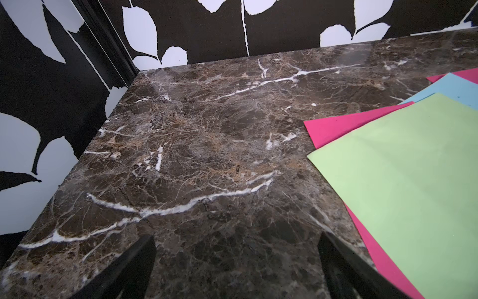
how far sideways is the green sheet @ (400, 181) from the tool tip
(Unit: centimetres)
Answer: Right: 16.4 centimetres
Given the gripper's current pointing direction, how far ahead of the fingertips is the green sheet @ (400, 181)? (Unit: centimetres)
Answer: 6.9 centimetres
